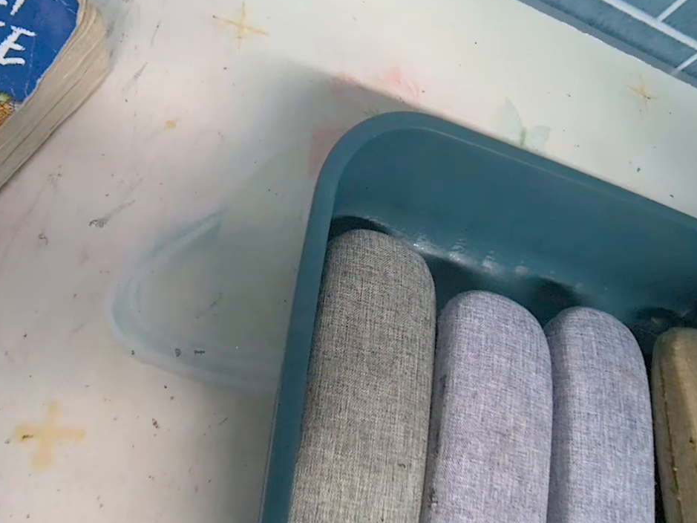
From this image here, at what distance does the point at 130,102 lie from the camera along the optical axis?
0.245 meters

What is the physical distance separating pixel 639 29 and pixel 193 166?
1.343 ft

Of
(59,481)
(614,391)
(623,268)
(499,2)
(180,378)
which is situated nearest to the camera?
(59,481)

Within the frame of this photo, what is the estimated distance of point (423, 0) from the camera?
0.345m

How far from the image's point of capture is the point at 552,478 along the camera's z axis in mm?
225

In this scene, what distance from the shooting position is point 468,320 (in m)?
0.229

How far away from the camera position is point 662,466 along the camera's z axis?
0.836 feet

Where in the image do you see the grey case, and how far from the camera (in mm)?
(364, 415), 200 mm

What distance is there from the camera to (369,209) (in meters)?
0.258

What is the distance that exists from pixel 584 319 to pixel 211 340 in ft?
0.611

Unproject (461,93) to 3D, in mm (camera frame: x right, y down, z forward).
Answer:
(74, -102, 332)

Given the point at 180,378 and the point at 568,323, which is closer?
the point at 180,378

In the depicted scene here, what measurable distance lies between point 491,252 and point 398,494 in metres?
0.142

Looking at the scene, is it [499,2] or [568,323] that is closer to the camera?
[568,323]

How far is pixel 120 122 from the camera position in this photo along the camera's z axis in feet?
0.789

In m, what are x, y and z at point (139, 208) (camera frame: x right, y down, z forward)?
(-0.097, -0.022, 0.231)

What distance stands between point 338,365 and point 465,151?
0.104 metres

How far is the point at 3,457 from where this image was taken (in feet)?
0.604
